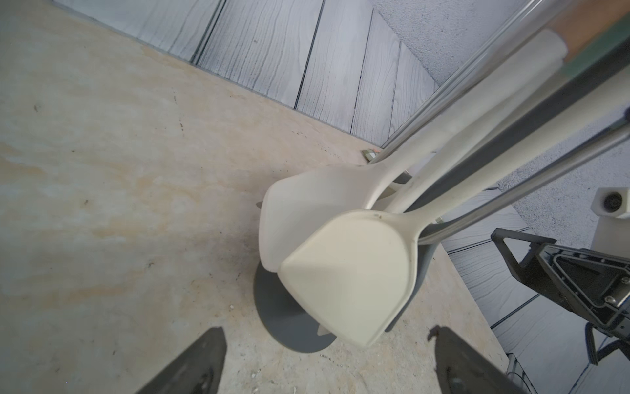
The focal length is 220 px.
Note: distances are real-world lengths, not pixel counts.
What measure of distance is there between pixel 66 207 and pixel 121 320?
10.3 centimetres

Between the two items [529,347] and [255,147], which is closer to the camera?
[255,147]

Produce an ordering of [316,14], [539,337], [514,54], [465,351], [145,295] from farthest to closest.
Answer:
[539,337] > [316,14] > [145,295] > [514,54] > [465,351]

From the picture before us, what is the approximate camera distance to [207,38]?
0.378 metres

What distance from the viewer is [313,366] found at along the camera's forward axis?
24.9 centimetres

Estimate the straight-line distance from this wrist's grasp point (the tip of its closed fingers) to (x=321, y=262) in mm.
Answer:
72

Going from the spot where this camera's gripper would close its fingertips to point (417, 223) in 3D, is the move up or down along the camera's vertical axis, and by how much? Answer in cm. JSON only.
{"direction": "up", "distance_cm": 4.0}

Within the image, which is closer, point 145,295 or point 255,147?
point 145,295

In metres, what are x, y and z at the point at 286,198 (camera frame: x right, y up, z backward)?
(-0.037, 0.010, -0.232)

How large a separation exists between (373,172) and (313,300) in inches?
4.15

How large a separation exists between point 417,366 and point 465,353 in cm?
35.7

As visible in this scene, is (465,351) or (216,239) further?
(216,239)

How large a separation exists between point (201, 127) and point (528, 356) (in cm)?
90.9

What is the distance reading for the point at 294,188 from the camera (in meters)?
0.237

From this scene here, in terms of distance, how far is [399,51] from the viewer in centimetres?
56.6

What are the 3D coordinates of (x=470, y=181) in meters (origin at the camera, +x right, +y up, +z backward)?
(0.094, 0.016, -0.141)

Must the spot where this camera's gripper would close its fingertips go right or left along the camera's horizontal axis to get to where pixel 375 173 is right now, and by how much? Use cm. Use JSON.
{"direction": "right", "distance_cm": 4.3}

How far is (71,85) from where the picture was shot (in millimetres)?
240

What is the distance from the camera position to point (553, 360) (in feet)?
1.821

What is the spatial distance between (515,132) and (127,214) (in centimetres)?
31.5

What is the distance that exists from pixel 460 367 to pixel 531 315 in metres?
0.754

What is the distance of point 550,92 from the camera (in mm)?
115

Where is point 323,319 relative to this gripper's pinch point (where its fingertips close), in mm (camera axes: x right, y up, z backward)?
(0, -30, -75)

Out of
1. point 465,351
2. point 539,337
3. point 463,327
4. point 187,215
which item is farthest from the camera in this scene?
point 539,337

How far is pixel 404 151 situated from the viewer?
16.3 centimetres

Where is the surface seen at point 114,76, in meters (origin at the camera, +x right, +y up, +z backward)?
(-0.262, 0.155, -0.277)

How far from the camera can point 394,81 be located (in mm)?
632
